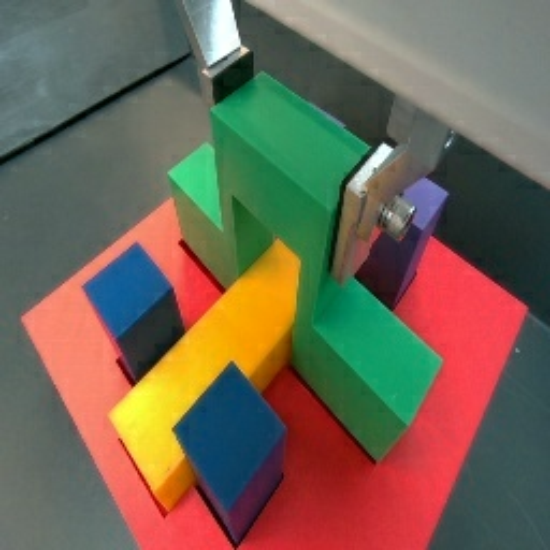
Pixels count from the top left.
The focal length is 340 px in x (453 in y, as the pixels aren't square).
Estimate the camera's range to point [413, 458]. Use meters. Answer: About 0.171 m.
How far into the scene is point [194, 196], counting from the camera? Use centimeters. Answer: About 19.3 cm.
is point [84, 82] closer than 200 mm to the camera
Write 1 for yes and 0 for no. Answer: 0
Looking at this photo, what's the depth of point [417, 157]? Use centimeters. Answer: About 9.4 cm.
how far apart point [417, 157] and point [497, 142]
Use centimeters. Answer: About 3.1 cm.
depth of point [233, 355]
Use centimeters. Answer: About 16.6 cm.
